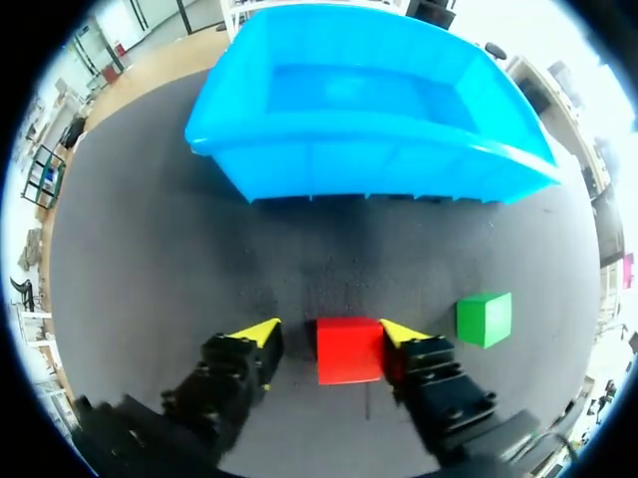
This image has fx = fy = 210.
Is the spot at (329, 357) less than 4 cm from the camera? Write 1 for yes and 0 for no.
0

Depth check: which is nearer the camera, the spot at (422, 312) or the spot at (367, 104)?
The spot at (422, 312).

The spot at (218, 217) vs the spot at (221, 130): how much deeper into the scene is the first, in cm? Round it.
7 cm.

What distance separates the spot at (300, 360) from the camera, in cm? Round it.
11 cm.

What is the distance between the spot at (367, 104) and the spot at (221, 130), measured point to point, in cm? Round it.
13 cm.

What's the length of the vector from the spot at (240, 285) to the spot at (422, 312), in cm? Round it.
11 cm.

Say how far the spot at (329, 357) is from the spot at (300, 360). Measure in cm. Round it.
3 cm.

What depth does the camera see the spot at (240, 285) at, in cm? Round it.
11 cm.

